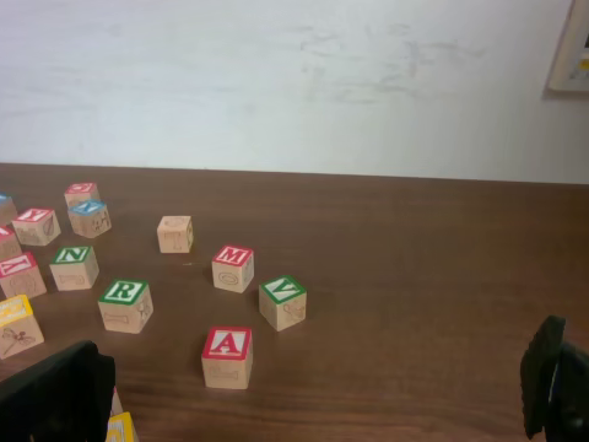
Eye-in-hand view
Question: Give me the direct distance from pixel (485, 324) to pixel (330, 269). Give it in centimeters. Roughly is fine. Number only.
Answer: 15

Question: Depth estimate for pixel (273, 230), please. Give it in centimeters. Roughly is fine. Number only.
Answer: 48

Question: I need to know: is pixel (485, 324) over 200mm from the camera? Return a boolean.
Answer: True

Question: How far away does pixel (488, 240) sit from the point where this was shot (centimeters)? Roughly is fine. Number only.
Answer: 47

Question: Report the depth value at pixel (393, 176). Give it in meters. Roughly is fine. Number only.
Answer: 0.63

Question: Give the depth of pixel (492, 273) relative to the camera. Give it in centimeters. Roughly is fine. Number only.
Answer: 42

